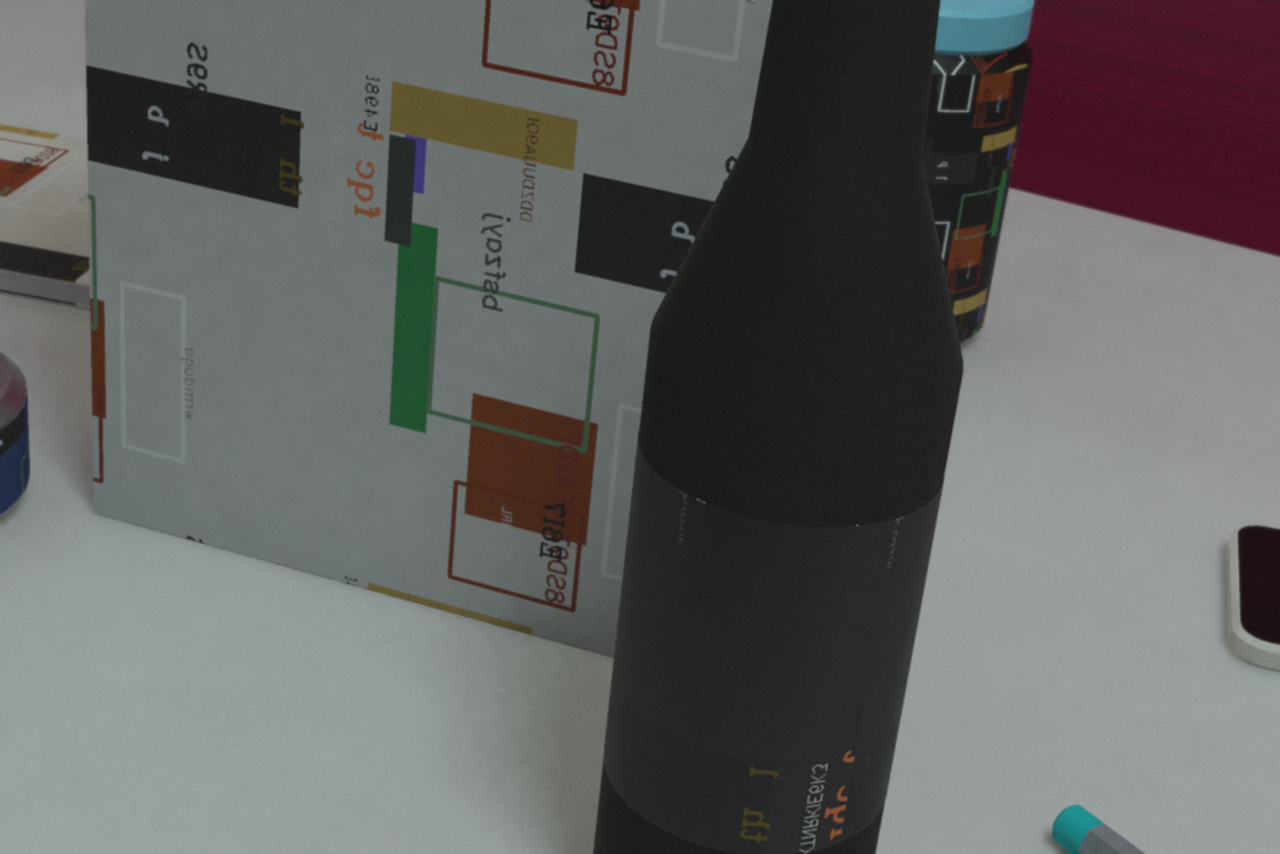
Question: Tell me how far it is between pixel (840, 118) and pixel (143, 3). Report lengths in inches.
Answer: 8.9 inches

Question: Along the viewing direction, how far away is pixel (800, 582) in inches?
Answer: 15.8 inches

Question: Do you think pixel (840, 118) or pixel (143, 3) is closer to the camera?
Answer: pixel (840, 118)

